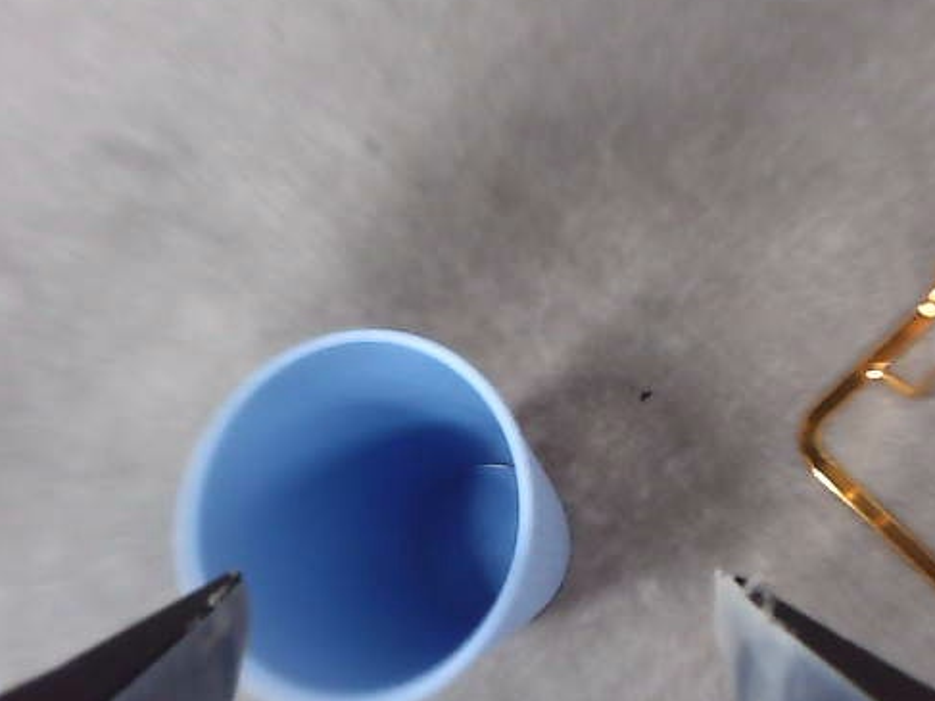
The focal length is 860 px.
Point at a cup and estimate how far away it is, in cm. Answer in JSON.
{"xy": [365, 479], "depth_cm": 25.9}
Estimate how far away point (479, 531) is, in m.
0.287
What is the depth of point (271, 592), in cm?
21.2
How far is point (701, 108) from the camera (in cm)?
29.3
